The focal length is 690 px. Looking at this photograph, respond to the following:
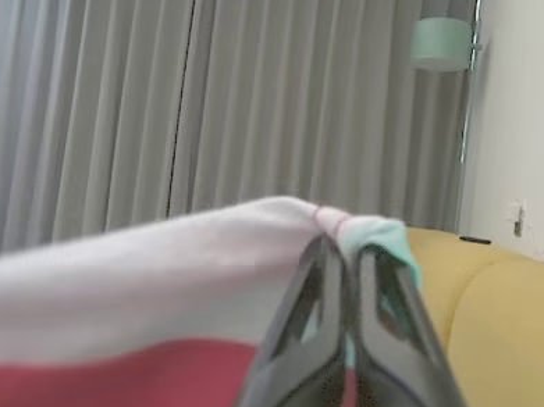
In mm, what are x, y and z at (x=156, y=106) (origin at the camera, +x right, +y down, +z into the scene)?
(-614, -527, 3792)

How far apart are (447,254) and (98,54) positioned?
8.419ft

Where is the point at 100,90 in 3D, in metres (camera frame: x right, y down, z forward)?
(-0.916, -0.611, 3.827)

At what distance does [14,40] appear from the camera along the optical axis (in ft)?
12.746

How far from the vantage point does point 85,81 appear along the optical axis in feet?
12.589

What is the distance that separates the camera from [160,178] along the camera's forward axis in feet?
12.399

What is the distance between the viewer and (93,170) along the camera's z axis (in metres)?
3.819

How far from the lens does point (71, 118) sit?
3.839 m

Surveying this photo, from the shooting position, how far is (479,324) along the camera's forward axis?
1280 mm

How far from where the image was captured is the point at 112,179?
12.492ft

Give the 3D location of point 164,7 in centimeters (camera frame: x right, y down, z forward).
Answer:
(-57.4, -106.8, 380.4)

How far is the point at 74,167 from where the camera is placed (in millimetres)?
3831

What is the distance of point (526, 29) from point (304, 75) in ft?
4.801

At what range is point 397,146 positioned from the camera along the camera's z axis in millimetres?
3641
